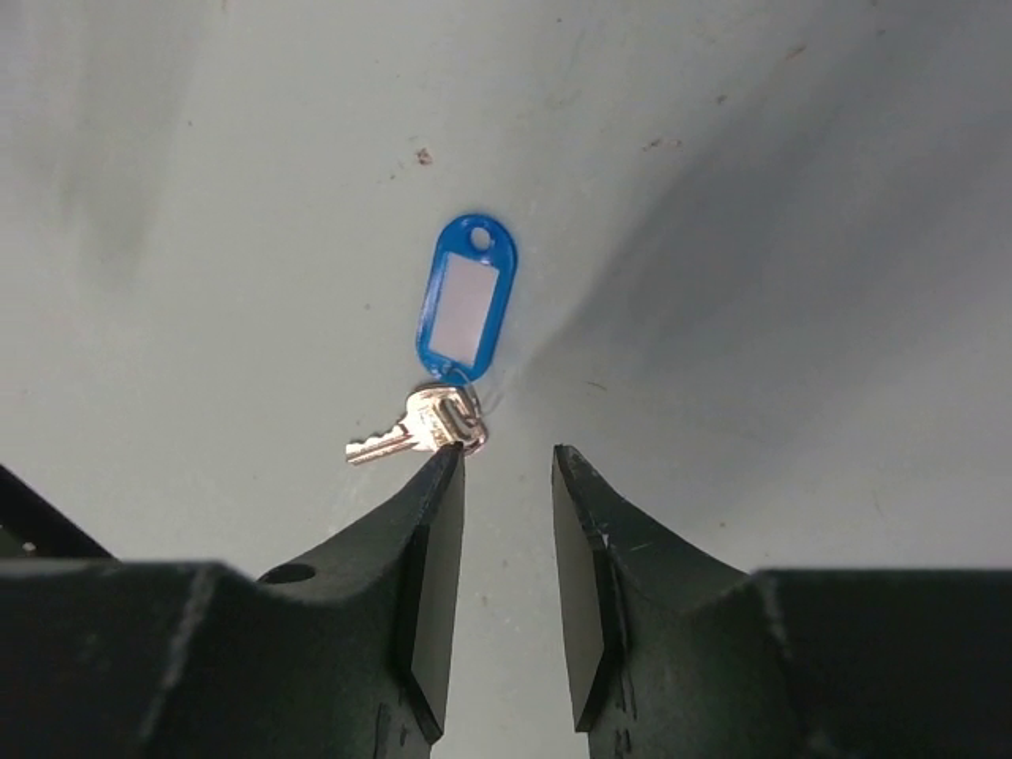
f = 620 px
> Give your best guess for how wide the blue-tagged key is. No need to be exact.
2 centimeters.
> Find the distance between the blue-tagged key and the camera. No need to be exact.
16 centimeters.
